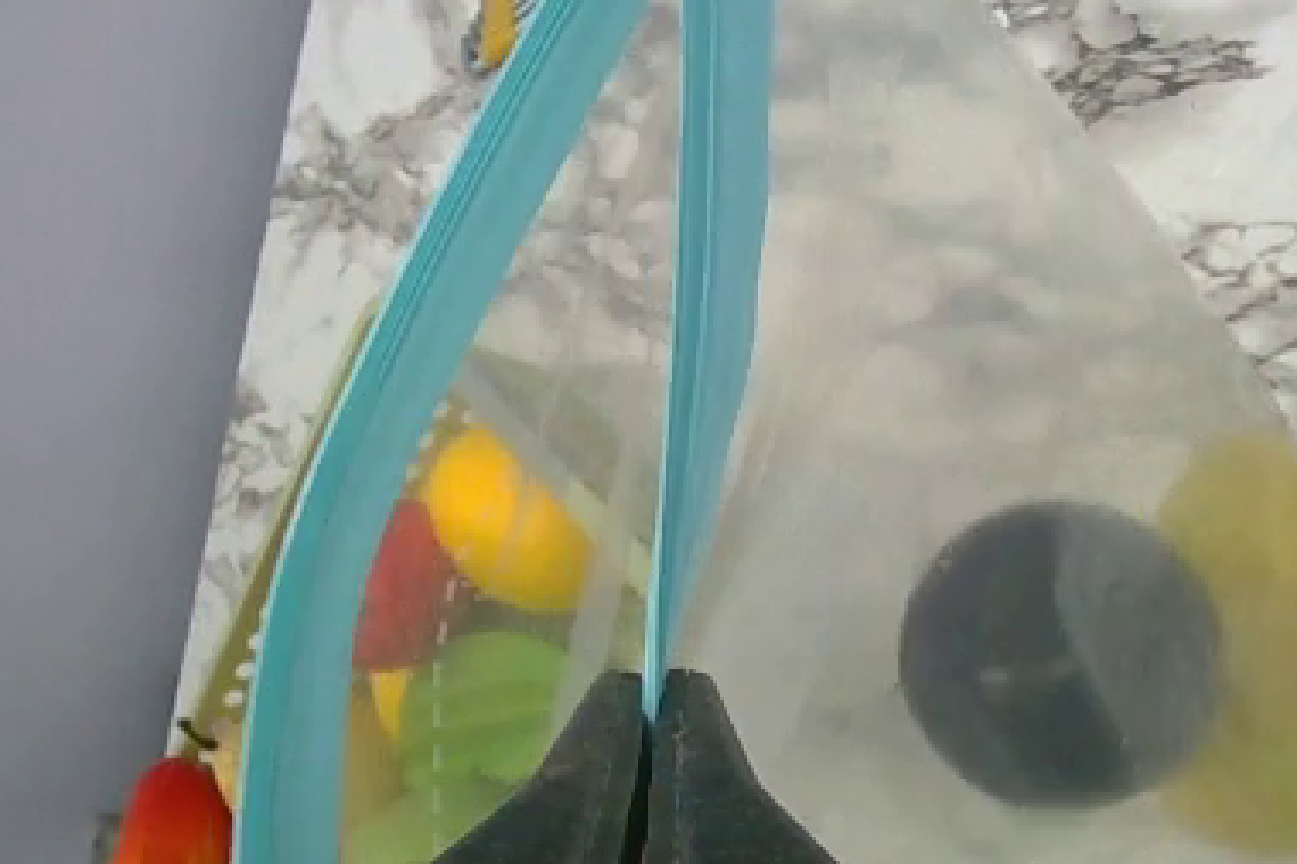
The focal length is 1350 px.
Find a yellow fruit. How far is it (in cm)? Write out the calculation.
Pixel: (1295, 773)
Endpoints: (1281, 438), (1286, 851)
Span in pixels = √((1286 − 1281)² + (851 − 438)²) = 413 px
True span ≈ 10.4 cm
Depth = focal length × true span ÷ span in pixels = 1350 × 10.4 ÷ 413 = 34.0 cm
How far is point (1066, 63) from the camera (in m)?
0.40
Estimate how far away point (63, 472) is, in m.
0.74
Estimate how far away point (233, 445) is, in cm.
73.4
